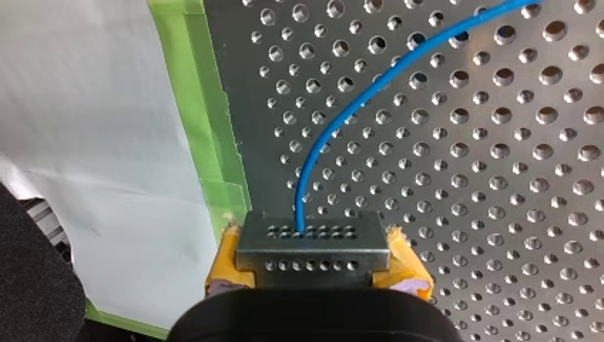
Operator: Find the depth of the spot at pixel x=128, y=59.
1. 30.1cm 2. 14.2cm
Robot: 1. 30.1cm
Operator: distance from camera to the spot at pixel x=131, y=19?
1. 56.3cm 2. 28.1cm
Robot: 2. 28.1cm
Operator: What's the depth to the spot at pixel x=131, y=27?
1. 61.9cm 2. 28.4cm
Robot: 2. 28.4cm
Operator: Is the spot at pixel x=450, y=59 further back in the scene than the spot at pixel x=110, y=44?
1. No 2. Yes
Robot: 1. No
Operator: Is the spot at pixel x=77, y=200 more in the foreground than the spot at pixel x=241, y=29?
1. No 2. Yes
Robot: 1. No
